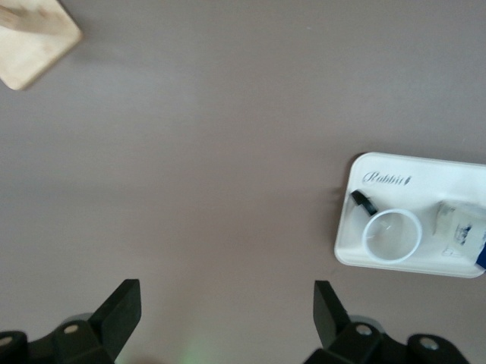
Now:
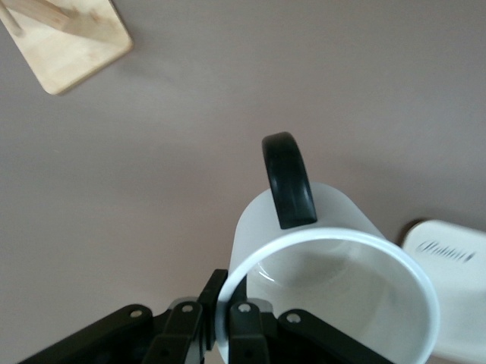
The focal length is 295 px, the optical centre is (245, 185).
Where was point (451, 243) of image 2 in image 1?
[389, 170]
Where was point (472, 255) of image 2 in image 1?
[409, 179]
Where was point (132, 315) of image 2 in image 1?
on the gripper
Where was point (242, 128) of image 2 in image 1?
[192, 96]
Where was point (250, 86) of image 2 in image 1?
[193, 57]
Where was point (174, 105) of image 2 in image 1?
[129, 84]
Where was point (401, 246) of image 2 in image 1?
[348, 180]
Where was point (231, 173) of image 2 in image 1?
[189, 138]
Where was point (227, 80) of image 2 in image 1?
[172, 55]
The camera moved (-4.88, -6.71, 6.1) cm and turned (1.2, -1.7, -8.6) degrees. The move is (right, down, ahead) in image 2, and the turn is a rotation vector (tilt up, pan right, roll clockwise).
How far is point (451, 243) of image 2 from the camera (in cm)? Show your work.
Same point in image 1: (389, 170)
Lens distortion: small
Without the rotation = (389, 170) rotated by (-1.2, 1.7, 8.6) degrees = (400, 199)
Shift in x = 400 - 451 = -51 px
Pixels from centre = 400 - 245 = 155 px
Depth = (focal length · move right - pixels from centre · move ahead) / shift = (295 · (-4.88) - 155 · 6.1) / (-51) = (-1439.6 - 945.5) / (-51) = -2385.1 / (-51) = 46.8 cm
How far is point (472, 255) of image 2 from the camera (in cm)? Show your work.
Same point in image 1: (409, 179)
Lens distortion: small
Without the rotation = (409, 179) rotated by (-1.2, 1.7, 8.6) degrees = (419, 211)
Shift in x = 419 - 472 = -53 px
Pixels from centre = 419 - 245 = 174 px
Depth = (focal length · move right - pixels from centre · move ahead) / shift = (295 · (-4.88) - 174 · 6.1) / (-53) = (-1439.6 - 1061.4) / (-53) = -2501 / (-53) = 47.2 cm
